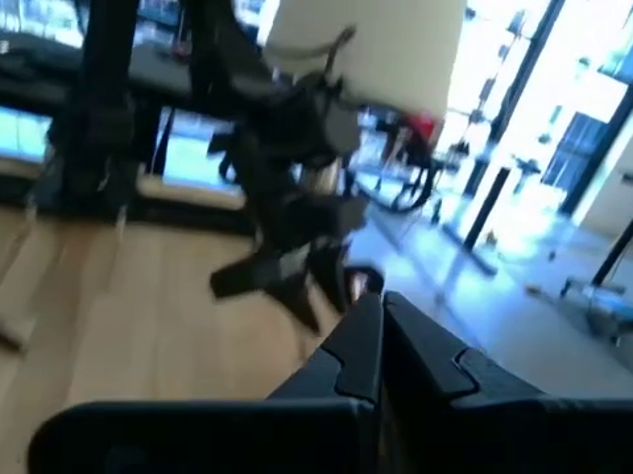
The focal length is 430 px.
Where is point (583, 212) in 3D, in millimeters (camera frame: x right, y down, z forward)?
(3022, -275, 4648)

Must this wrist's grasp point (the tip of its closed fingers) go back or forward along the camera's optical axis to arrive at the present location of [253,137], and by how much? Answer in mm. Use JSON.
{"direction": "forward", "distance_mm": 325}

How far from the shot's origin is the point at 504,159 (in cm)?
272.4

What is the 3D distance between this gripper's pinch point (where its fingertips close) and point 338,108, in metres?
0.318

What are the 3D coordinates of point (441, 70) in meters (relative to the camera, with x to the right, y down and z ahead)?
(0.145, -0.193, 0.490)

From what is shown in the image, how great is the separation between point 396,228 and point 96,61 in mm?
2829

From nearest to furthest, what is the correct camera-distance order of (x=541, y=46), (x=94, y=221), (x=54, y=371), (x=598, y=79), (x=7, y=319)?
(x=54, y=371) < (x=7, y=319) < (x=94, y=221) < (x=541, y=46) < (x=598, y=79)

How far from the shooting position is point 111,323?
45.7 centimetres

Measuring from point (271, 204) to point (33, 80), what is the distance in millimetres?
709

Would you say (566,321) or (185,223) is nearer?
(185,223)

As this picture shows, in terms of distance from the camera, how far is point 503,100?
4045 mm

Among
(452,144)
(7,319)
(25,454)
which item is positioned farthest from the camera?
(452,144)

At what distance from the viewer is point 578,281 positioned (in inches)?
118.65

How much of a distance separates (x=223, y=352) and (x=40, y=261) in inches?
9.49

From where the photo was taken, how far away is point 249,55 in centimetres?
43.4

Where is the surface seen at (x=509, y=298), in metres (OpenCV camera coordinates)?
(1.268, 0.403, 2.732)

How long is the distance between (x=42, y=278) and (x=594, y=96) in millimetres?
5121

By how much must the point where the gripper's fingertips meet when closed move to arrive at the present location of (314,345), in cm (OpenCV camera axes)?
(-1.9, 11.2, 40.9)

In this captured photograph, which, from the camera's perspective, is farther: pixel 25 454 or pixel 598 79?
pixel 598 79

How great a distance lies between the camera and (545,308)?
8.982 ft

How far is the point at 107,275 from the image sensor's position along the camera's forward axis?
52.4 centimetres

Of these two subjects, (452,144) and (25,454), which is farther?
(452,144)

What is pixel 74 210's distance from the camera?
0.608 metres

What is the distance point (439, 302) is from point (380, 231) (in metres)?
0.814

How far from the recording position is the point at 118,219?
61.9 centimetres

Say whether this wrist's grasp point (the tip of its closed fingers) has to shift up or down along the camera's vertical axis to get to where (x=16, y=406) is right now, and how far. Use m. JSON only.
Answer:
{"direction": "down", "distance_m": 0.115}

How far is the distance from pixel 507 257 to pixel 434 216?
2.239 feet
